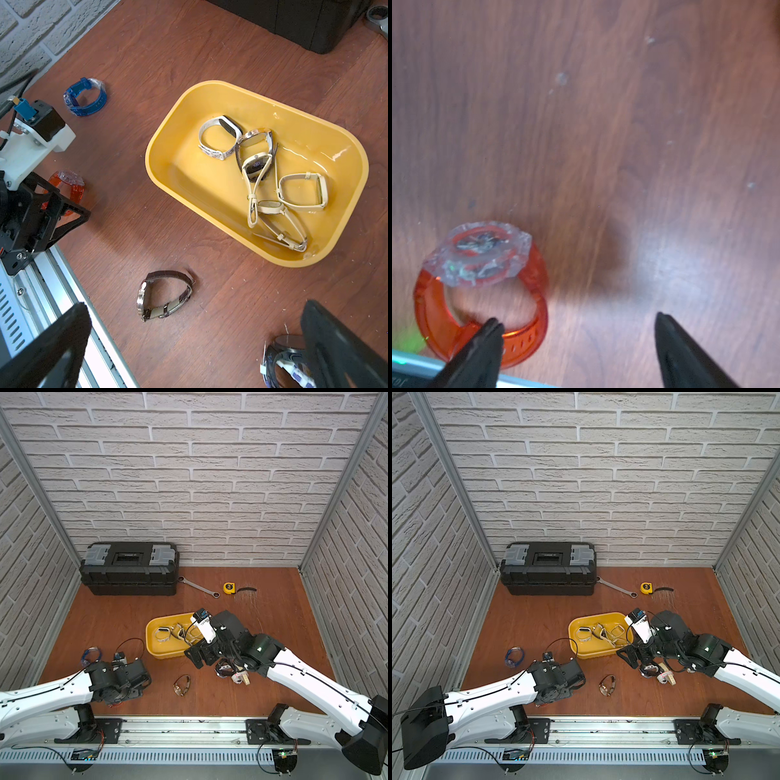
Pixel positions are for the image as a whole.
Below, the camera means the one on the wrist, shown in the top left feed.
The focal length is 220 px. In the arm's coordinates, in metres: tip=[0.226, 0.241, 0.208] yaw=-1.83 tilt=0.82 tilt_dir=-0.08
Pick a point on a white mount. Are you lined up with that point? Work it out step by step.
White mount: pixel (37, 148)
Spot straight below the gripper: (228, 289)
Offset right in the picture ≈ -0.192 m
Offset up in the picture ≈ 0.134 m
Picture right, in the arm's axes = (cos(yaw), sin(yaw)) = (cos(-1.83), sin(-1.83)) = (-0.256, -0.967)
Picture up, in the arm's axes = (-sin(yaw), cos(yaw)) = (0.967, -0.256)
Move = offset right × picture right + offset up × picture up = -0.192 × (-0.256, -0.967) + 0.134 × (0.967, -0.256) = (0.179, 0.151) m
New position = tip + move = (0.226, 0.241) + (0.179, 0.151) = (0.405, 0.392) m
Length of the move = √(0.179² + 0.151²) = 0.234 m
Lined up (within 0.02 m)? 0.234 ≥ 0.02, so no
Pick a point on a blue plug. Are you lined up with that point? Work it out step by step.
Blue plug: pixel (25, 109)
Spot straight below the gripper: (228, 289)
Offset right in the picture ≈ -0.191 m
Offset up in the picture ≈ 0.163 m
Picture right, in the arm's axes = (cos(yaw), sin(yaw)) = (cos(-1.83), sin(-1.83)) = (-0.256, -0.967)
Picture up, in the arm's axes = (-sin(yaw), cos(yaw)) = (0.967, -0.256)
Move = offset right × picture right + offset up × picture up = -0.191 × (-0.256, -0.967) + 0.163 × (0.967, -0.256) = (0.207, 0.143) m
New position = tip + move = (0.226, 0.241) + (0.207, 0.143) = (0.433, 0.384) m
Length of the move = √(0.207² + 0.143²) = 0.252 m
Lined up (within 0.02 m)? 0.252 ≥ 0.02, so no
